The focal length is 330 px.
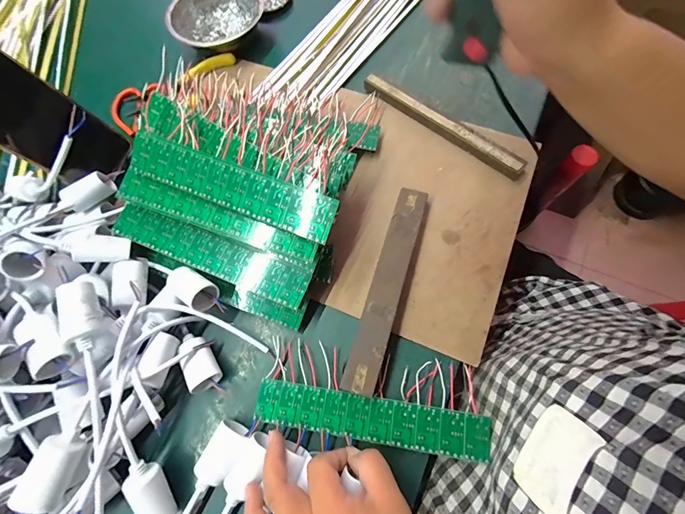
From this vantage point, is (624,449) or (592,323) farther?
(592,323)

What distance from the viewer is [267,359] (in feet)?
1.082

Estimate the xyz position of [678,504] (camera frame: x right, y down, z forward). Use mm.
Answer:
(158, 116, 153)

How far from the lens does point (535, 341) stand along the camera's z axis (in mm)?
320

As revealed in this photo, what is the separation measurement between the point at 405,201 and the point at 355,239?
6.6 cm

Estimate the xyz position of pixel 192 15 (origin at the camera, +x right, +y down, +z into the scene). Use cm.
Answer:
(-20.7, -33.5, 46.0)

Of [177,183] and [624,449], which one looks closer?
[624,449]

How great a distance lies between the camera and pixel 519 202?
0.341 m

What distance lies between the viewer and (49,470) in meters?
0.248

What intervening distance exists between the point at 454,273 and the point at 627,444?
18.4 centimetres

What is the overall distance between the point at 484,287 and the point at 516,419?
0.119 meters

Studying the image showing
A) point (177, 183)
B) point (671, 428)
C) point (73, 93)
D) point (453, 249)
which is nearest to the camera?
point (671, 428)

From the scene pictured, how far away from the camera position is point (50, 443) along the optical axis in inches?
9.97

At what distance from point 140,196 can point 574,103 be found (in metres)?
0.367

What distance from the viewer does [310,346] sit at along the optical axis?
32.7 cm

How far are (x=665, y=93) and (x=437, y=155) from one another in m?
0.196

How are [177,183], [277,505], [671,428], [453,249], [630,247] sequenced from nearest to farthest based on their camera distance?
1. [671,428]
2. [277,505]
3. [177,183]
4. [453,249]
5. [630,247]

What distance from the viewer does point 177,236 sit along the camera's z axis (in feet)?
1.077

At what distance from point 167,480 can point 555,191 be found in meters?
0.992

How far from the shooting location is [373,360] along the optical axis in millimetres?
295

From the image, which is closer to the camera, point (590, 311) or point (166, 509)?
point (166, 509)

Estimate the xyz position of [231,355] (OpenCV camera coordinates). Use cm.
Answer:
(-10.9, 9.7, 33.6)

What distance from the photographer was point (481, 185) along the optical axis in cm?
35.6
